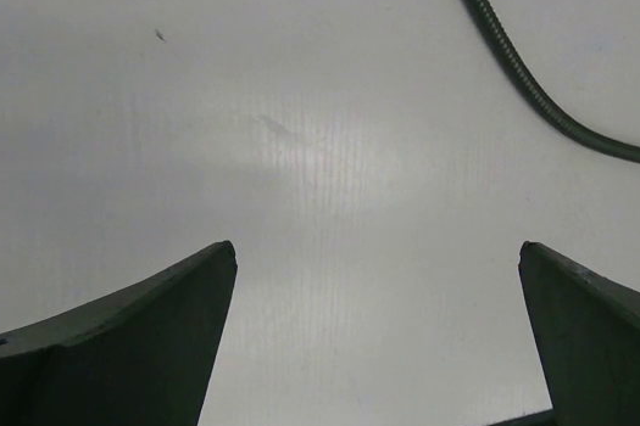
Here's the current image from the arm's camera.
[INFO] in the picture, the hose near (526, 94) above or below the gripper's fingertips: above
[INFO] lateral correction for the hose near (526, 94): right
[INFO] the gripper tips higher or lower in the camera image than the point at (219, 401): higher
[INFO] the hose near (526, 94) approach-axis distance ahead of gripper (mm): 195
